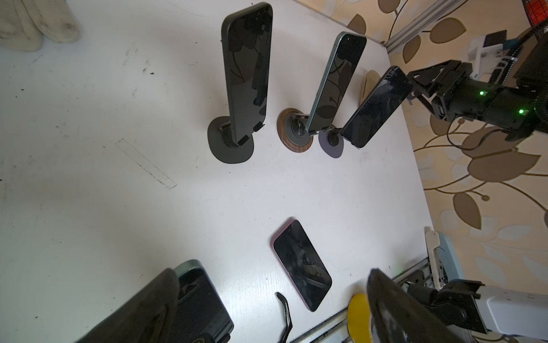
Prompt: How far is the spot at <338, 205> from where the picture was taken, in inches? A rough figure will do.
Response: 17in.

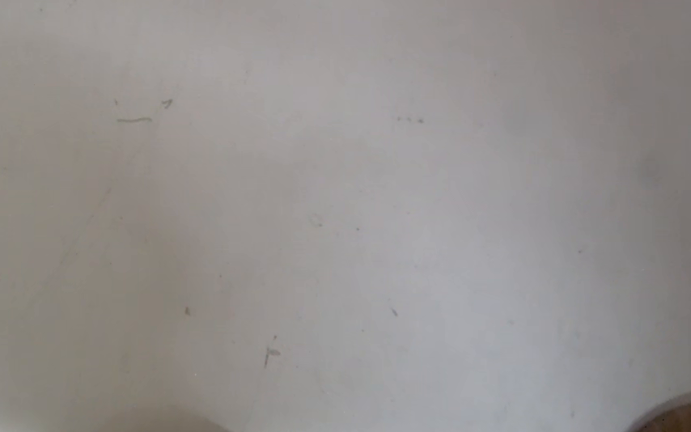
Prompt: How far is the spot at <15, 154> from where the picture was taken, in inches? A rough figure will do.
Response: 6in.

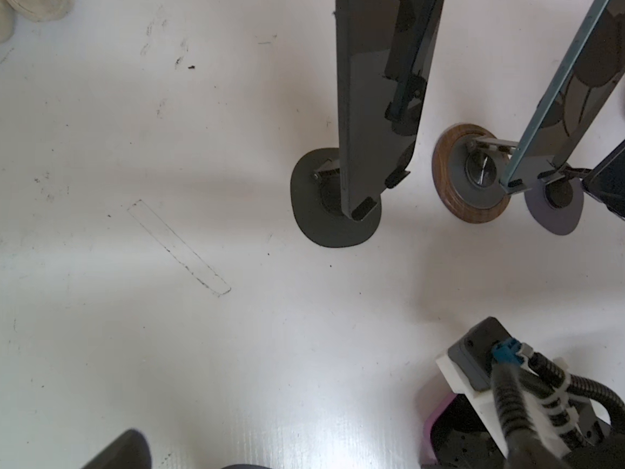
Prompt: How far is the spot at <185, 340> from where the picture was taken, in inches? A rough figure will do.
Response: 10in.

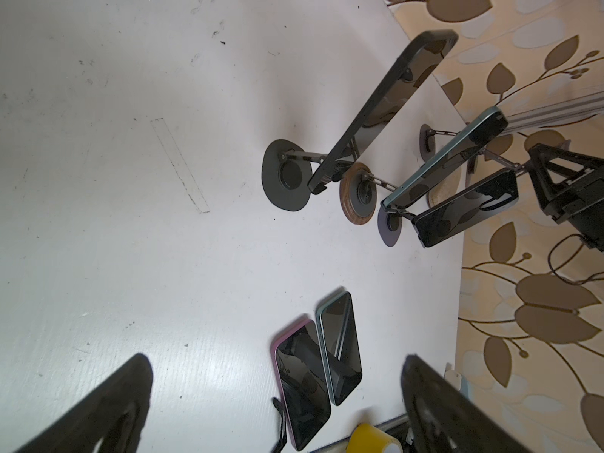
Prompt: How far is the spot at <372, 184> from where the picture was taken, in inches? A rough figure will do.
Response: 17in.

